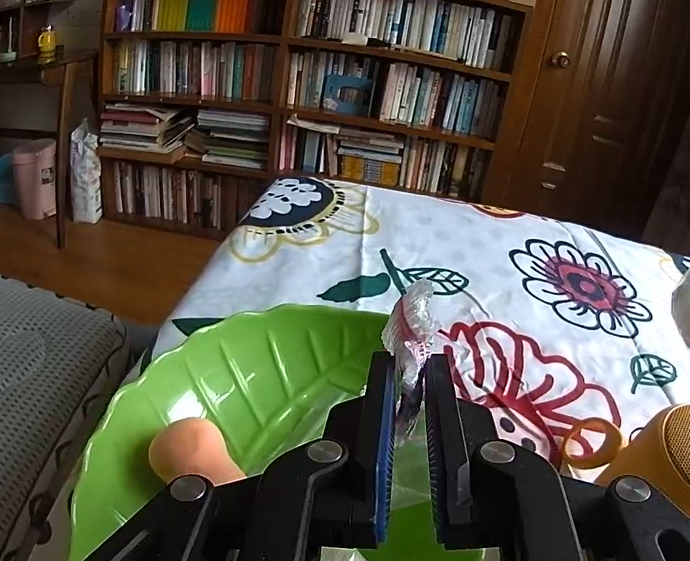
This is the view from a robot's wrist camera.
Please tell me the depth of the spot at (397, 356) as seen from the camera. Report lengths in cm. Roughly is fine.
12 centimeters

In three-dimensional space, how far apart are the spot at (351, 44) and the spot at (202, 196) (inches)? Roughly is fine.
33 inches

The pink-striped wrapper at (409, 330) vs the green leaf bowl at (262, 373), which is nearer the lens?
The pink-striped wrapper

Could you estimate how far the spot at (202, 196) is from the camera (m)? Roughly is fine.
1.71 meters

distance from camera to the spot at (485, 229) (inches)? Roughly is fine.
18 inches

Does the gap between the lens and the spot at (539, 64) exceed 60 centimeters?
Yes

